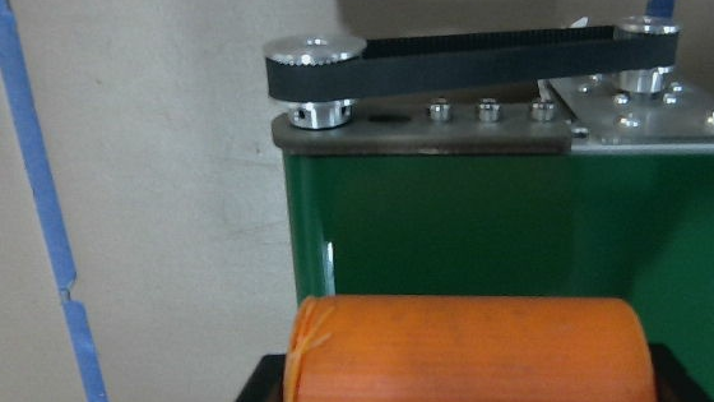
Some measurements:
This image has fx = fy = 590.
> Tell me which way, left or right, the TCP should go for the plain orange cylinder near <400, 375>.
left
